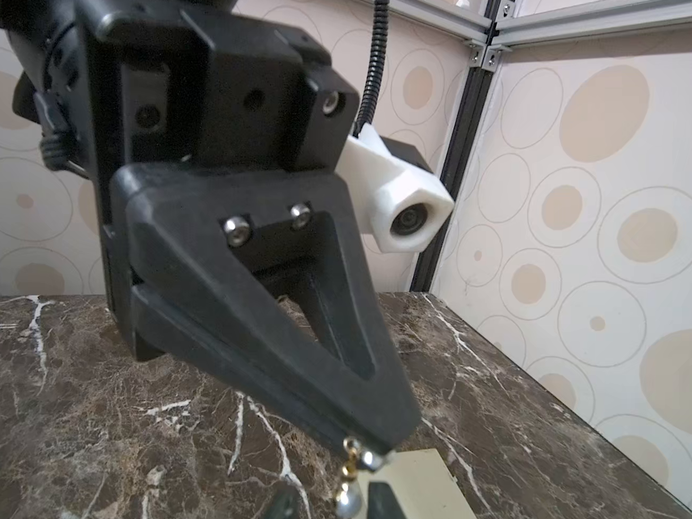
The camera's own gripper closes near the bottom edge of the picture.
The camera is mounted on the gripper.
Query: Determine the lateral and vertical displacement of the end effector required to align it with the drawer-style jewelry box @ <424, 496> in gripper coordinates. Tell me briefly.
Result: Move the gripper 67 millimetres right and 150 millimetres down.
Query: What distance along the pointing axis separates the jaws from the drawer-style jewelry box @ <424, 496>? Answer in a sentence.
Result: Along the tool axis, the drawer-style jewelry box @ <424, 496> sits beyond the tool tip by 114 millimetres.
